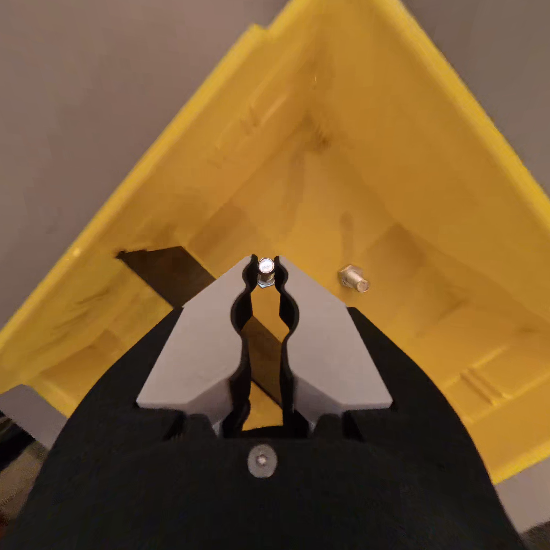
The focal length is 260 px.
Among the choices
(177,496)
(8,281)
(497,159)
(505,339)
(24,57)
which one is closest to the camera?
(177,496)

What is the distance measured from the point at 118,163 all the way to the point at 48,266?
0.363 feet

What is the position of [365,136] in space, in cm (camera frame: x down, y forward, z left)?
(-7.6, 14.6, -4.9)

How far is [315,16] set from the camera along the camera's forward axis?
0.339 feet

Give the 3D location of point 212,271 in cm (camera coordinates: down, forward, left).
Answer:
(-0.2, 20.9, 5.2)

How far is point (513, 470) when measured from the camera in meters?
0.12

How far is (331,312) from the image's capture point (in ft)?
0.31

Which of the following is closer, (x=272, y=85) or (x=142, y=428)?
(x=142, y=428)

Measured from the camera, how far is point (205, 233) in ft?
0.67

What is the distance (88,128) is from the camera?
0.19 m

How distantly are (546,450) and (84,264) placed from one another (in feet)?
0.74

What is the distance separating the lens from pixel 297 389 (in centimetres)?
6.9

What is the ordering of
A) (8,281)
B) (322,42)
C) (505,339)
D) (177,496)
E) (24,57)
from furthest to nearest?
(8,281)
(24,57)
(505,339)
(322,42)
(177,496)

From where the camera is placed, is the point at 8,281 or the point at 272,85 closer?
the point at 272,85

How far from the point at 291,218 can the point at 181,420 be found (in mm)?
163

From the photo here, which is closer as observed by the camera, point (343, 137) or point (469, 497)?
point (469, 497)

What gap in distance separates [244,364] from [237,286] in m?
0.04

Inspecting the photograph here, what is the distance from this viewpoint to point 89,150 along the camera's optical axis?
0.645 feet

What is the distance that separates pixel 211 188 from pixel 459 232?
14.2 cm

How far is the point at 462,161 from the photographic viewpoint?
0.349 feet

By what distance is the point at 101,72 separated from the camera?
7.30 inches

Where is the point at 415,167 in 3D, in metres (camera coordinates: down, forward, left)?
(-0.053, 0.132, -0.069)

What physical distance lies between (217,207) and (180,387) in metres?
0.16
